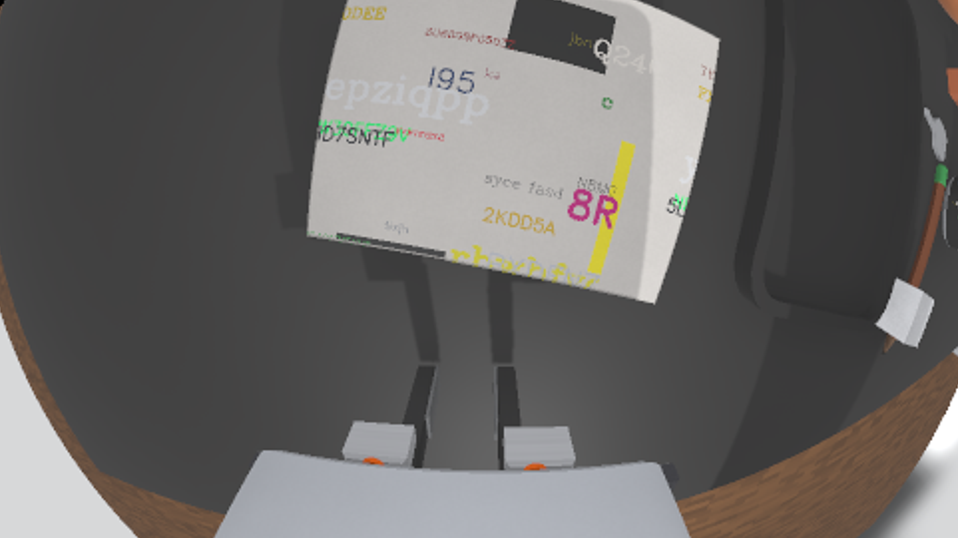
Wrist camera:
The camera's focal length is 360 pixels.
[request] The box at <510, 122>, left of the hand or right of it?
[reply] right
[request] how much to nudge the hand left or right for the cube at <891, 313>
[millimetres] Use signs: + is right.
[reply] 227
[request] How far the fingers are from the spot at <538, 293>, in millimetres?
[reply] 37
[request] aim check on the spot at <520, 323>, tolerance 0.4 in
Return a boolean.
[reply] False
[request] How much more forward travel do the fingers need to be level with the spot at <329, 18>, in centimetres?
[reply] 1.2
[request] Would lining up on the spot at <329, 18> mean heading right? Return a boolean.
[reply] False
